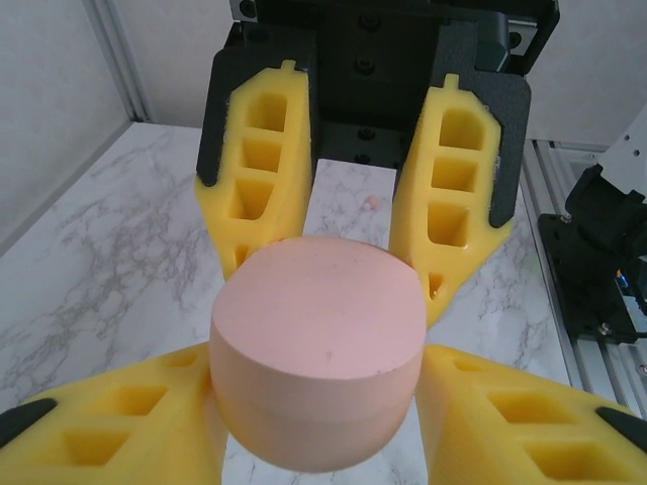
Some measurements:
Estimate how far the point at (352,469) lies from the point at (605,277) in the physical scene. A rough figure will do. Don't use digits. Thirty-six centimetres
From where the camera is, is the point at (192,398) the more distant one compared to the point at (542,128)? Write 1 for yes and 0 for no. 0
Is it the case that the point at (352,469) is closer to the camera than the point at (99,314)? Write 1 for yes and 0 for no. 1
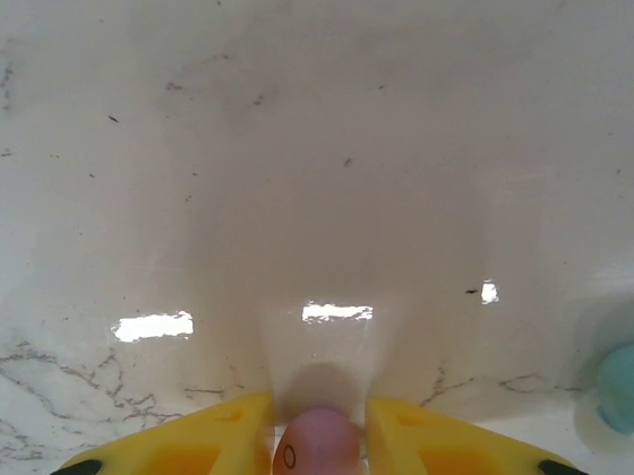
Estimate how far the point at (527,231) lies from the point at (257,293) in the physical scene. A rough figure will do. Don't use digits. Five centimetres
